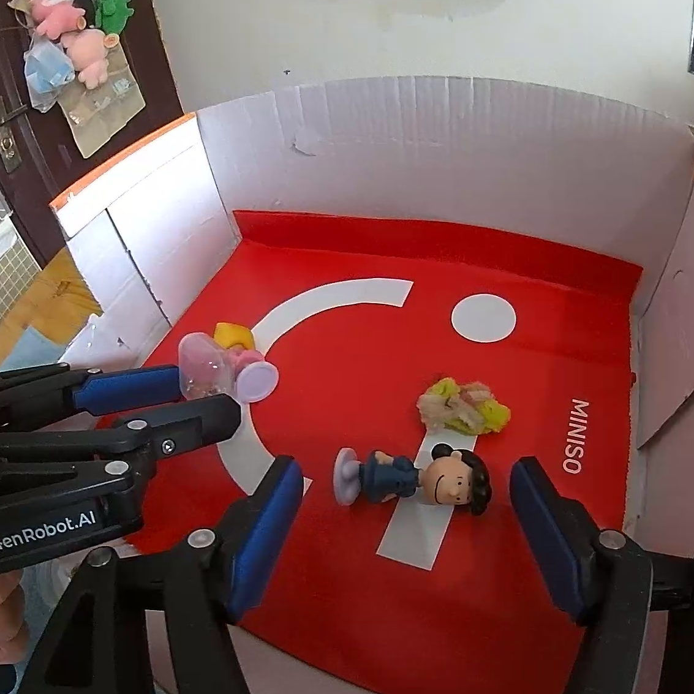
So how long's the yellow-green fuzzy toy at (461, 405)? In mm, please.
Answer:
Approximately 37 mm.
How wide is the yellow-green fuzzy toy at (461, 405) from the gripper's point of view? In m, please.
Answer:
Approximately 0.020 m.
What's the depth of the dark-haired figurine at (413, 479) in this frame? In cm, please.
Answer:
Approximately 12.5 cm.
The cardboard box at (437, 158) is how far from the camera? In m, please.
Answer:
Approximately 0.166 m.
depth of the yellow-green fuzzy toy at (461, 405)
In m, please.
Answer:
Approximately 0.141 m.
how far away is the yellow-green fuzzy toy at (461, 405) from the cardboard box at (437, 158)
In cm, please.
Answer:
Approximately 12.0 cm.
